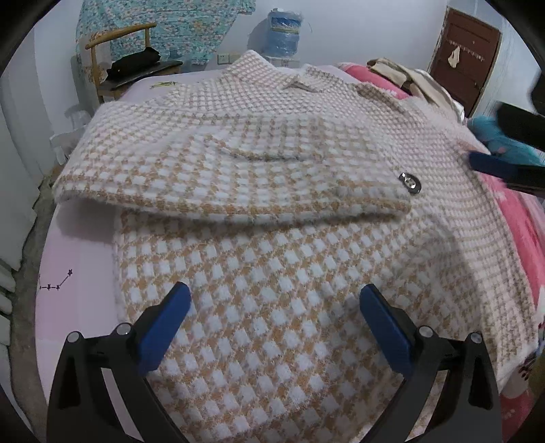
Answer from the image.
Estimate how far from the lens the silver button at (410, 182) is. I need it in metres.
0.178 metres
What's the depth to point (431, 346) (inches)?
2.0 inches
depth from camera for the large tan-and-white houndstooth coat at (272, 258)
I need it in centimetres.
12.4 centimetres
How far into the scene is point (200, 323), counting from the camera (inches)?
3.9 inches
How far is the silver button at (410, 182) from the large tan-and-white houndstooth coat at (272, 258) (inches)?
6.6 inches
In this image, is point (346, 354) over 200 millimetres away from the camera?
No
